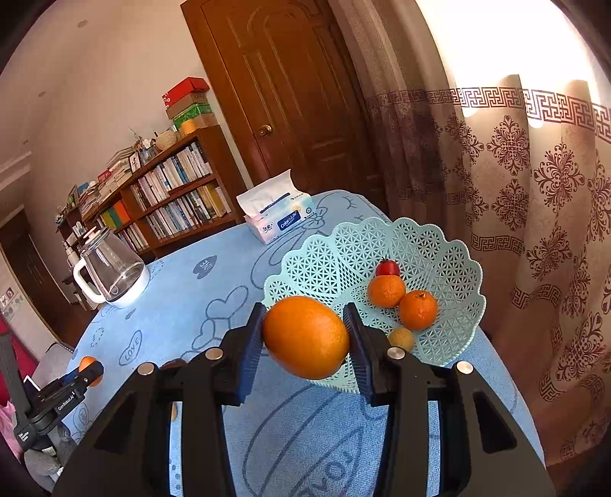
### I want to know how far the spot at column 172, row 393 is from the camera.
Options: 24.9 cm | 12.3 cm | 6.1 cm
6.1 cm

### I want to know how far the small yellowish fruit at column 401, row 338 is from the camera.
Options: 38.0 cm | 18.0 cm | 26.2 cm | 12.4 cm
18.0 cm

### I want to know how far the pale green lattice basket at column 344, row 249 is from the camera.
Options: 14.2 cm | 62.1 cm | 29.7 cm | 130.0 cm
29.7 cm

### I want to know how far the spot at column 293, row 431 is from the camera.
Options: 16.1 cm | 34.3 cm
16.1 cm

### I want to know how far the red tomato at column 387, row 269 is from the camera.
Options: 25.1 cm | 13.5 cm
25.1 cm

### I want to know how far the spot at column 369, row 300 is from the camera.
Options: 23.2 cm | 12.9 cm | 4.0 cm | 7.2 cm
23.2 cm

